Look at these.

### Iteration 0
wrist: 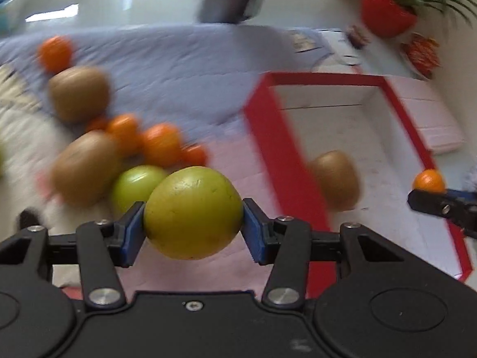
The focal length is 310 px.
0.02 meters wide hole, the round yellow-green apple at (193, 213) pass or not no

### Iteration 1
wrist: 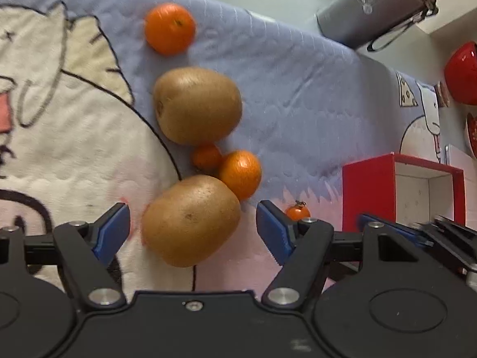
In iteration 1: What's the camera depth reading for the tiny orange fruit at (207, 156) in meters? About 0.226 meters from the camera.
